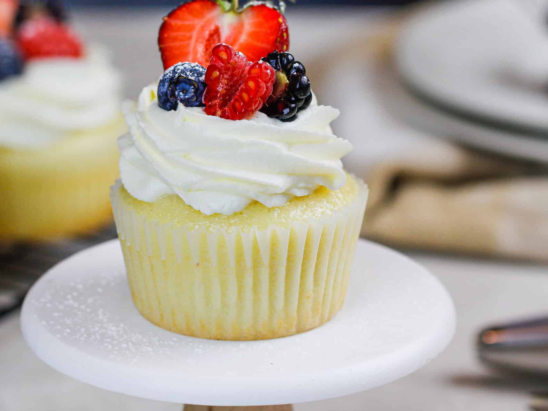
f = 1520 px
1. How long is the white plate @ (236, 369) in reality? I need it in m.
0.110 meters
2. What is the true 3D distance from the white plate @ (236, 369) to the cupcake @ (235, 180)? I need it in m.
0.050 meters
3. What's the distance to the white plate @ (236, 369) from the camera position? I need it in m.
0.378 meters
